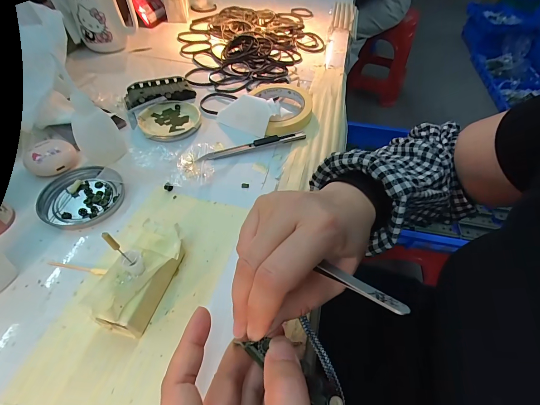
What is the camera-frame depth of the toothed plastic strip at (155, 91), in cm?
40.8
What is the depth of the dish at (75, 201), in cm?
28.7
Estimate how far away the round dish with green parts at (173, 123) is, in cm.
37.3
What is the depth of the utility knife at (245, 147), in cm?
34.4
